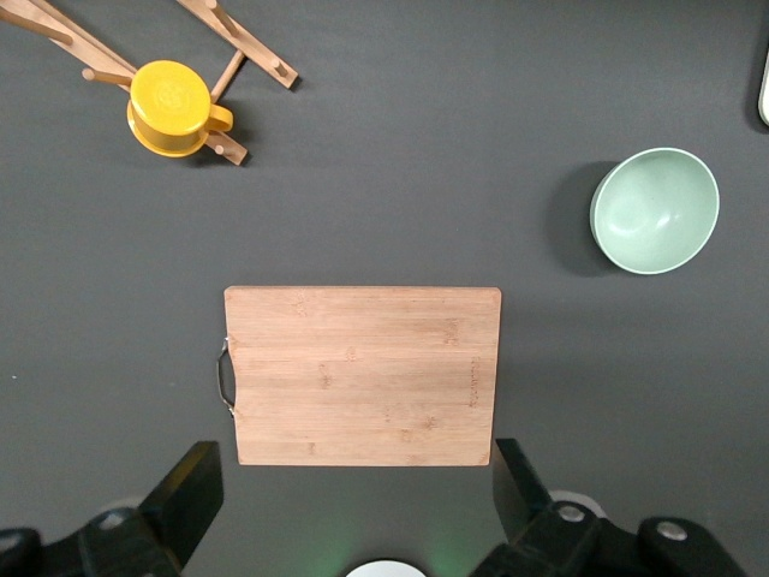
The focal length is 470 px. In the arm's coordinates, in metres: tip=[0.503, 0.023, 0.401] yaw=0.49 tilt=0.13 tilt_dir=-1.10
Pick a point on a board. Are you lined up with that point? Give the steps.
Board: at (364, 374)
Going straight down, the gripper lands at: (380, 273)
Offset right in the picture: about -0.022 m
Offset up in the picture: about -0.126 m
Picture right, in the arm's axes = (cos(yaw), sin(yaw)) = (cos(0.49), sin(0.49)) = (0.882, 0.471)
Picture up, in the arm's axes = (-sin(yaw), cos(yaw)) = (-0.471, 0.882)
Move = offset right * picture right + offset up * picture up = -0.022 * (0.882, 0.471) + (-0.126) * (-0.471, 0.882) = (0.040, -0.121) m
New position = tip + move = (0.503, 0.023) + (0.040, -0.121) = (0.543, -0.098) m
Distance to move = sqrt(0.040^2 + (-0.121)^2) = 0.127 m
Lined up (within 0.02 m)? 0.127 >= 0.02, so no
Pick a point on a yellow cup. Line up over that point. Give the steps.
Yellow cup: at (174, 109)
Going straight down, the gripper lands at: (380, 273)
Offset right in the picture: about -0.180 m
Offset up in the picture: about 0.173 m
Picture right, in the arm's axes = (cos(yaw), sin(yaw)) = (cos(0.49), sin(0.49)) = (0.882, 0.471)
Picture up, in the arm's axes = (-sin(yaw), cos(yaw)) = (-0.471, 0.882)
Move = offset right * picture right + offset up * picture up = -0.180 * (0.882, 0.471) + 0.173 * (-0.471, 0.882) = (-0.240, 0.068) m
New position = tip + move = (0.503, 0.023) + (-0.240, 0.068) = (0.263, 0.091) m
Distance to move = sqrt((-0.240)^2 + 0.068^2) = 0.249 m
Already lined up (within 0.02 m)? 0.249 >= 0.02, so no
